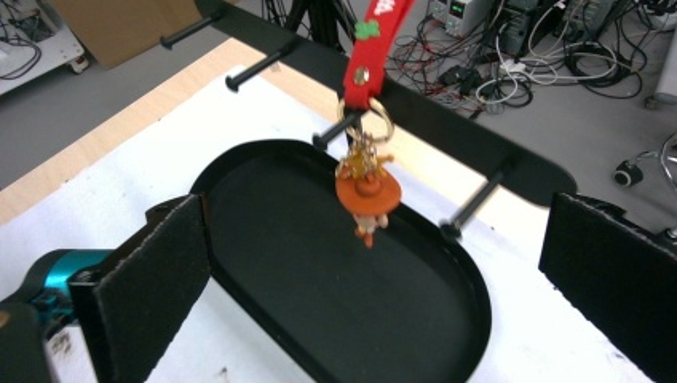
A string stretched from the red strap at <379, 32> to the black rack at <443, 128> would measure 5.2 centimetres.
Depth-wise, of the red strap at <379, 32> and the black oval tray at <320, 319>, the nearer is the red strap.
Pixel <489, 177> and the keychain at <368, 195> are 7.5 centimetres apart.
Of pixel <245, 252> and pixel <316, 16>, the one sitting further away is pixel <316, 16>.
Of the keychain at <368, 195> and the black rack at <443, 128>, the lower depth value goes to the black rack.
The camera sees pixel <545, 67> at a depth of 127.4 centimetres.
